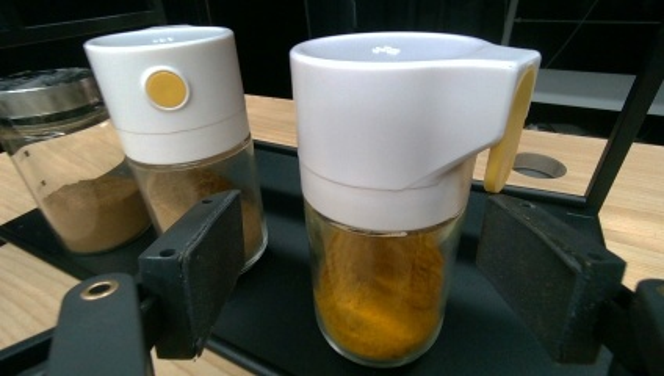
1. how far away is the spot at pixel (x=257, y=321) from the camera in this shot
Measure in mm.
Somewhere near 174 millimetres.
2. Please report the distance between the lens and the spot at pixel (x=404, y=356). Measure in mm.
Around 144 millimetres.
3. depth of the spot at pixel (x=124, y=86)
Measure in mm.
The spot at pixel (x=124, y=86) sits about 128 millimetres away.
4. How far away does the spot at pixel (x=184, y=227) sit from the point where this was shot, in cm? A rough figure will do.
Maybe 8 centimetres.
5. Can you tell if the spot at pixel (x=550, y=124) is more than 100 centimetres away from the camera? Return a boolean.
True
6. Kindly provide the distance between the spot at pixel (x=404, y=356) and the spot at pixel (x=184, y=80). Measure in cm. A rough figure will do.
roughly 14 centimetres
